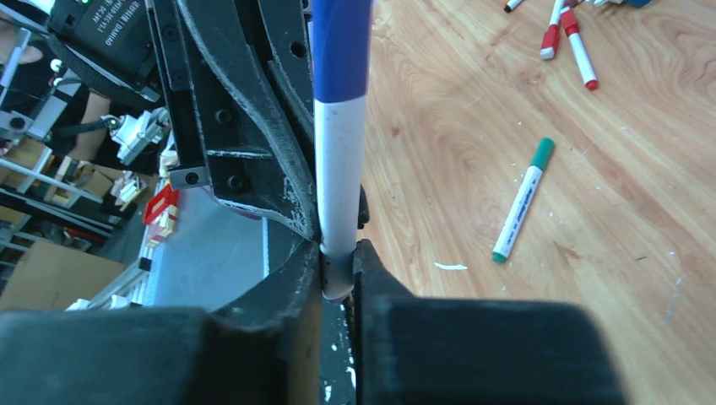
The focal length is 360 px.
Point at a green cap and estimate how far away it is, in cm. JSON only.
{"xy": [545, 148], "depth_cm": 32.8}
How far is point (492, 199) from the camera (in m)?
0.347
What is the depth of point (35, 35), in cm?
61.4
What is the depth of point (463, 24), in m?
0.489
